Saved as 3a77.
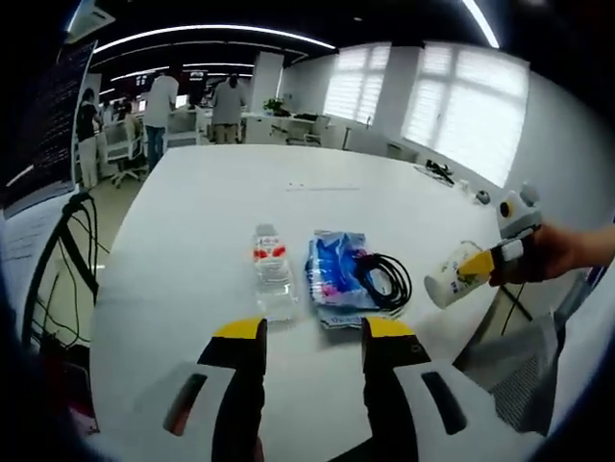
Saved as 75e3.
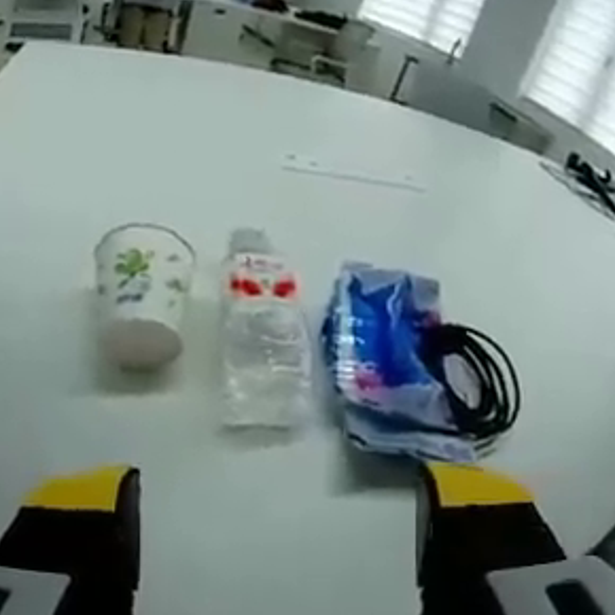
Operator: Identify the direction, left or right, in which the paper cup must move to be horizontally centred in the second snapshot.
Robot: right
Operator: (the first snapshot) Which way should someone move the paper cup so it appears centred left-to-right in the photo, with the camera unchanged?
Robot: left
